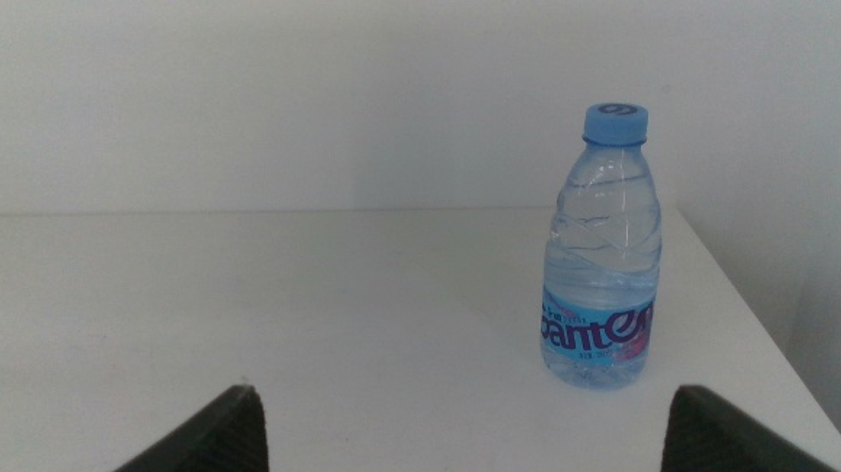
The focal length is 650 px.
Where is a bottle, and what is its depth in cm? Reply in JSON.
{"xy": [606, 241], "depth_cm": 36.1}
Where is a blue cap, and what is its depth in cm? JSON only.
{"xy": [615, 120], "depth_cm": 33.7}
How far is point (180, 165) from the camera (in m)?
0.627
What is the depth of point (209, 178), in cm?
63.3
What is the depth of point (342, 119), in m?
0.602
